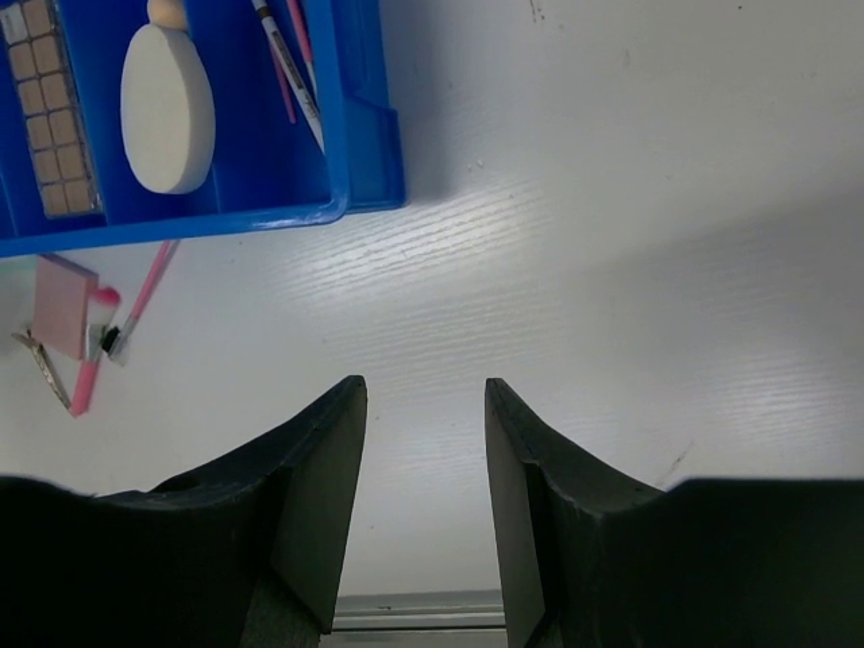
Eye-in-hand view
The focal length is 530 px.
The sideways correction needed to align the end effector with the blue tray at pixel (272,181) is 10.0 cm left.
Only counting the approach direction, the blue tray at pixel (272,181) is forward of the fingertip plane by 18.8 cm.
